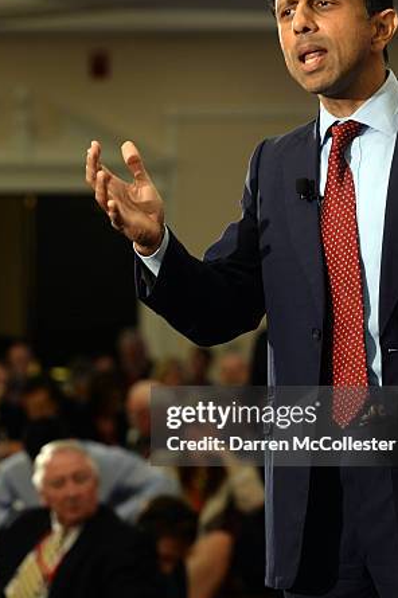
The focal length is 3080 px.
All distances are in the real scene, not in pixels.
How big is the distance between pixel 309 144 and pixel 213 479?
9.01 m

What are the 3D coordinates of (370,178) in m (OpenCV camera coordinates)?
(0.22, -0.16, 3.97)

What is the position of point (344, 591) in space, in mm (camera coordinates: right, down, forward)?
(179, 360, 3786)

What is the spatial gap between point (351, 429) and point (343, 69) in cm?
46

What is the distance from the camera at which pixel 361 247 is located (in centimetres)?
389

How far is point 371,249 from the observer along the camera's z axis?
3.88 m

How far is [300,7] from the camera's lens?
3869mm

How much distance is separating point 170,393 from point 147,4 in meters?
19.0

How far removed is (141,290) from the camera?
4059 millimetres

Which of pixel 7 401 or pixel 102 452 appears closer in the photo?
pixel 102 452

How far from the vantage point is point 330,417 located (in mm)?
3828

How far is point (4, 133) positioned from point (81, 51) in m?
1.00

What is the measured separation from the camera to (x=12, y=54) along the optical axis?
27.6 meters

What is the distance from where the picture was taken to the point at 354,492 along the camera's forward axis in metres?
3.80

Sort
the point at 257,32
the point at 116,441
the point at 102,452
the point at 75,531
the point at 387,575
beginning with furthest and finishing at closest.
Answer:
the point at 257,32 → the point at 116,441 → the point at 102,452 → the point at 75,531 → the point at 387,575

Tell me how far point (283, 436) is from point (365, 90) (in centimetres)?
47

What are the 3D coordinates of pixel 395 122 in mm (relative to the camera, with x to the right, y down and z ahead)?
(256, -229, 4010)

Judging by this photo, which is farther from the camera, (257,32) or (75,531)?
(257,32)

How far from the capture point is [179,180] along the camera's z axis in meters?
27.1

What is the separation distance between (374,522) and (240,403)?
32cm

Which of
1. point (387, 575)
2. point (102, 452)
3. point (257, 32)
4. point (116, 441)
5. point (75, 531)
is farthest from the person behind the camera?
point (257, 32)

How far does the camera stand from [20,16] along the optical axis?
2402 cm

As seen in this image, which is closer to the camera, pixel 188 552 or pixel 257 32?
pixel 188 552
